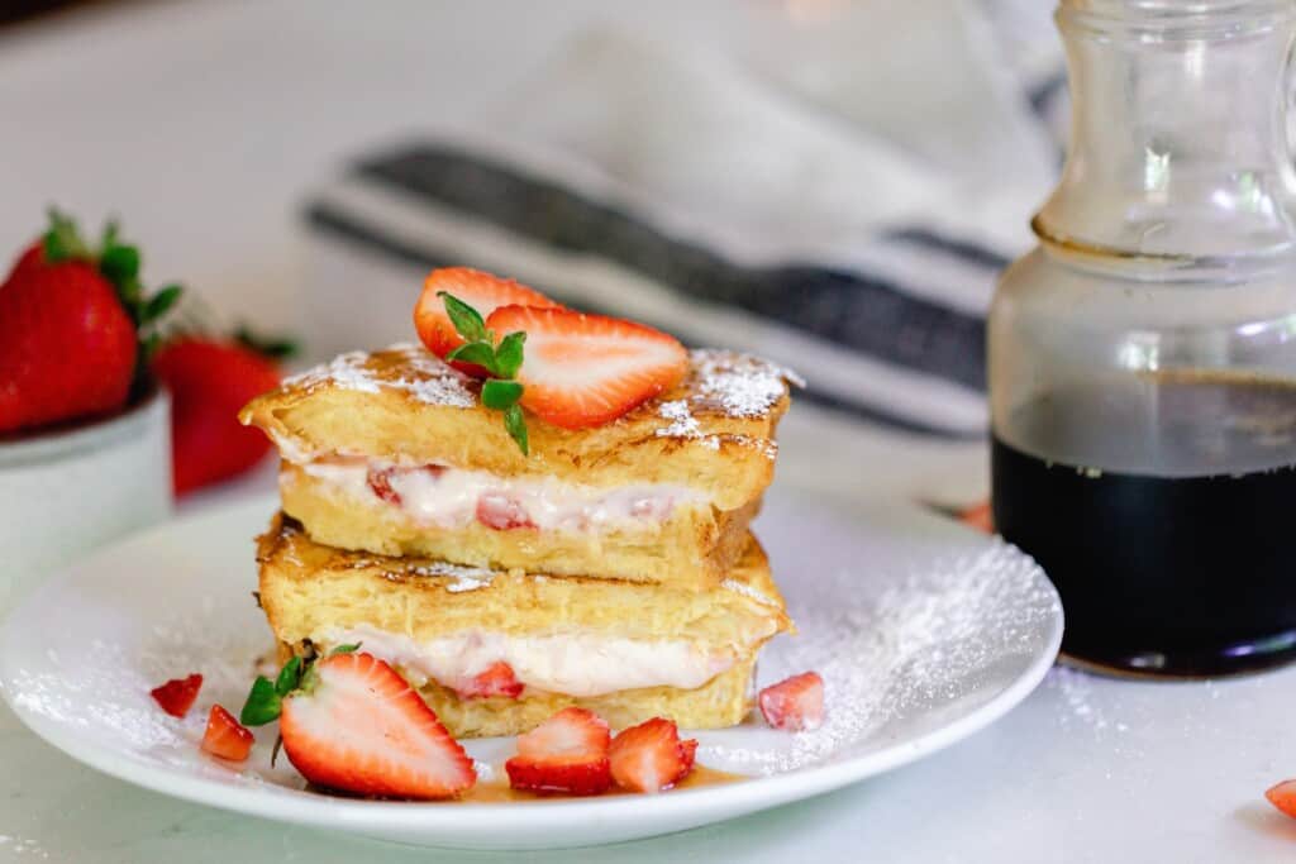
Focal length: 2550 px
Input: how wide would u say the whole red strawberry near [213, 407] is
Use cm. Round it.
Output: 4
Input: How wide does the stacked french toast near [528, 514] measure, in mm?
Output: 101
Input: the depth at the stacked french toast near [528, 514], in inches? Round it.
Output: 19
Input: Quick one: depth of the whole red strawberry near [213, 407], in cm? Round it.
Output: 64
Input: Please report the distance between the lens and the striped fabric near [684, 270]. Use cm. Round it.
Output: 73
